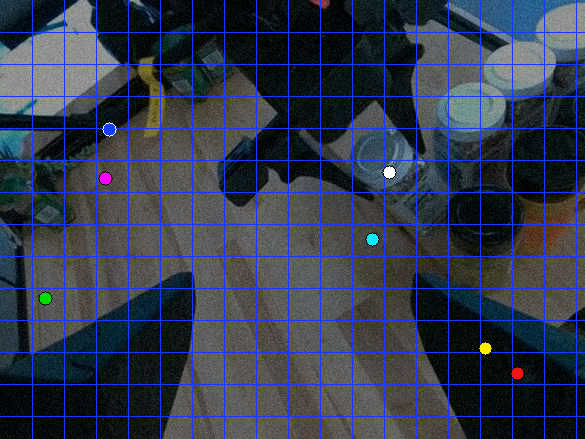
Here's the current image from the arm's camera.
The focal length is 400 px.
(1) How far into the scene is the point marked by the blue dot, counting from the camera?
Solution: The picture puts the point marked by the blue dot at a depth of 706 mm.
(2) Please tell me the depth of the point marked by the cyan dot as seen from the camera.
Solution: The camera is separated from the point marked by the cyan dot by 436 mm.
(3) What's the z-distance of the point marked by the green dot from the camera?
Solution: Measured from the camera, the point marked by the green dot is 580 mm away.
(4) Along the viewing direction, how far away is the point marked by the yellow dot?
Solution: The range from the camera to the point marked by the yellow dot is 77 mm.
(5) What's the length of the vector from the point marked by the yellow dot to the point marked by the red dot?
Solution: The point marked by the yellow dot and the point marked by the red dot are 8 mm apart.
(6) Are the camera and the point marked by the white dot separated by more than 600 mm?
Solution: no
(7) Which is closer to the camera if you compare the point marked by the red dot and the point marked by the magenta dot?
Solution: Between the point marked by the red dot and the point marked by the magenta dot, the one that comes first in depth is the point marked by the red dot.
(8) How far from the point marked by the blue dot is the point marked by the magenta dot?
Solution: The real-world distance between the point marked by the magenta dot and the point marked by the blue dot is approximately 109 mm.
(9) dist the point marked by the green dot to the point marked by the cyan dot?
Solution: distance from the point marked by the green dot to the point marked by the cyan dot is roughly 498 mm
